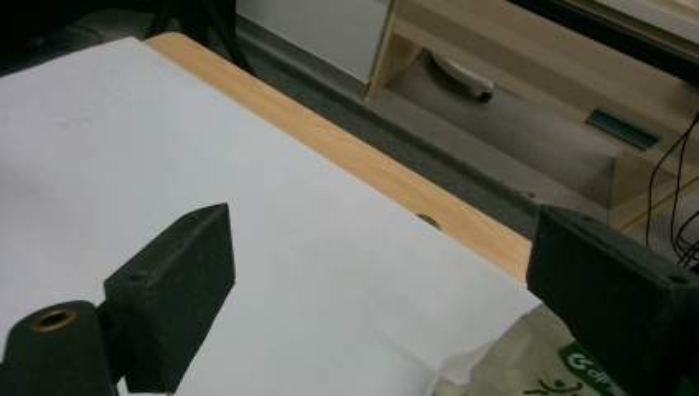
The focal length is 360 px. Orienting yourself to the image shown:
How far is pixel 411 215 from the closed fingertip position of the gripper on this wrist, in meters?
0.345

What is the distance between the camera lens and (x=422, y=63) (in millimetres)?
1944

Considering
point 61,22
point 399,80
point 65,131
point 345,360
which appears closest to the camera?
point 345,360

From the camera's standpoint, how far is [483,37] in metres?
1.254

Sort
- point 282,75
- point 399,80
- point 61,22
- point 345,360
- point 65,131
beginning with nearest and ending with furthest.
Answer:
point 345,360
point 65,131
point 61,22
point 282,75
point 399,80

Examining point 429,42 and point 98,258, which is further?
point 429,42

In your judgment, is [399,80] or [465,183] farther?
[399,80]

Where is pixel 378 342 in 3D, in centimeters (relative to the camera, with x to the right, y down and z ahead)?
(2.8, 13.9, 34.3)

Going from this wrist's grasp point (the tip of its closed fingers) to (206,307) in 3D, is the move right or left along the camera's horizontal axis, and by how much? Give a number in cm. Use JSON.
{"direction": "left", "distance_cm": 4.2}

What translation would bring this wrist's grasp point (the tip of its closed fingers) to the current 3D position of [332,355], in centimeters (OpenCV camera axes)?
(-2.4, 13.8, 21.4)

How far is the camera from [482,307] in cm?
38.9

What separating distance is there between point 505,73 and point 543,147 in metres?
0.566

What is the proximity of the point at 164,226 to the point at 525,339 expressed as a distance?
34.5 centimetres

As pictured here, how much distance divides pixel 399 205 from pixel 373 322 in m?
0.158

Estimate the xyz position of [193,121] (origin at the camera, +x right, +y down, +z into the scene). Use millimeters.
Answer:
(-206, -101, 474)

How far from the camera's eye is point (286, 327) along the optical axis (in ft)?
1.094

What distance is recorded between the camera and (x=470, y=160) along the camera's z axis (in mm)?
1520

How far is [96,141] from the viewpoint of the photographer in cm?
42.1

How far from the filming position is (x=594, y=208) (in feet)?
4.889

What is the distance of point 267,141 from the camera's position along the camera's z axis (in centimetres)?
48.0

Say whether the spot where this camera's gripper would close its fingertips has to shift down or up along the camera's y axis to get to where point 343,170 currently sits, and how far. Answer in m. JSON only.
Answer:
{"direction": "up", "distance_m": 0.042}

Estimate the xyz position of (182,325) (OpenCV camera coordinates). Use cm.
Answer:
(-3.4, 2.6, 7.2)

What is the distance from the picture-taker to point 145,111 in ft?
1.534

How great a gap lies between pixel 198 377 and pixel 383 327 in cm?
17.0

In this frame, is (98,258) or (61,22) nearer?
(98,258)

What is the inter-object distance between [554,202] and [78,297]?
158.6 centimetres

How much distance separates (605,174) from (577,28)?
1.099m
